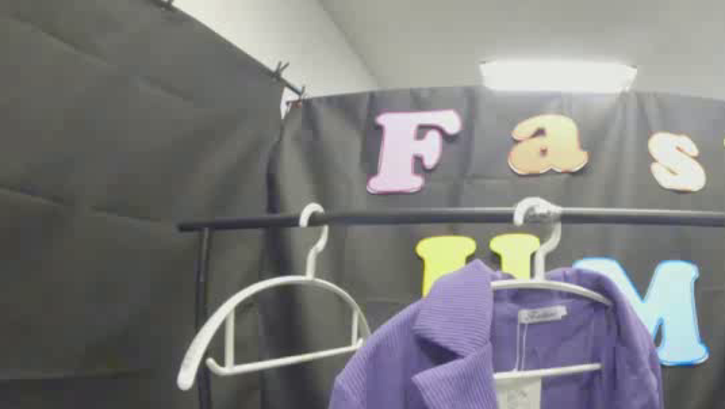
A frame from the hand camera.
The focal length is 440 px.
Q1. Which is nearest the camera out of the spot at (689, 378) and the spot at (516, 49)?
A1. The spot at (689, 378) is closer to the camera.

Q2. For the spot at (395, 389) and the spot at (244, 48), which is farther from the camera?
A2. I'd go with the spot at (244, 48).

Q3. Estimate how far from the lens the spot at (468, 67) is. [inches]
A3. 125.1 in from the camera.

